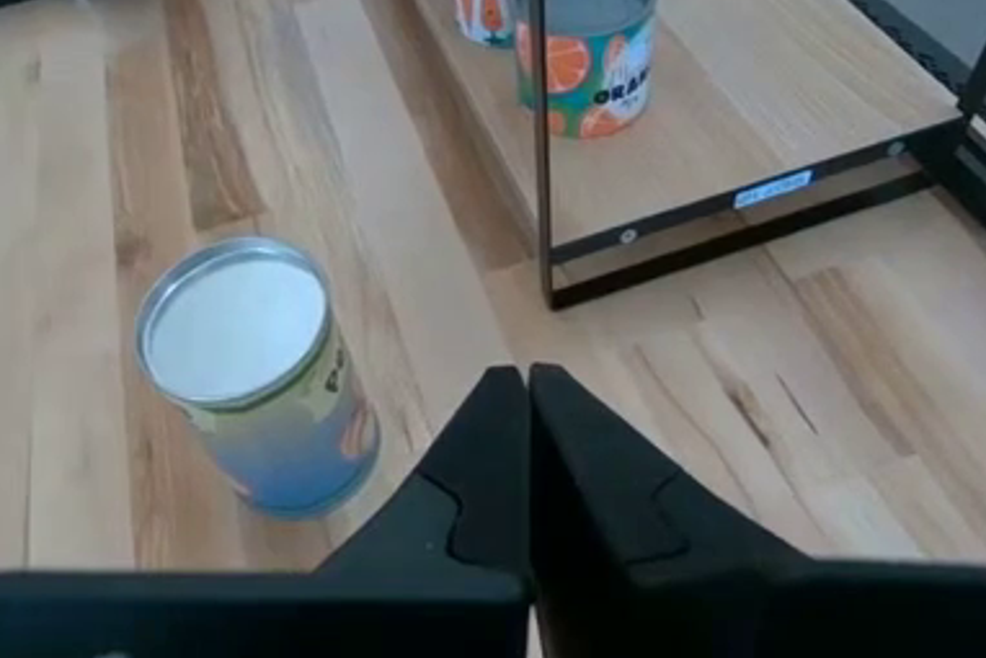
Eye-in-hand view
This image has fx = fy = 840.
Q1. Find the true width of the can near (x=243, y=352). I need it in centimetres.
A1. Probably around 5.8 cm.

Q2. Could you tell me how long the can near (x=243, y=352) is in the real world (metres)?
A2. Looks like 0.113 m.

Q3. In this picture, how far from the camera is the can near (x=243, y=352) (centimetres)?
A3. I'd say 28.1 cm.

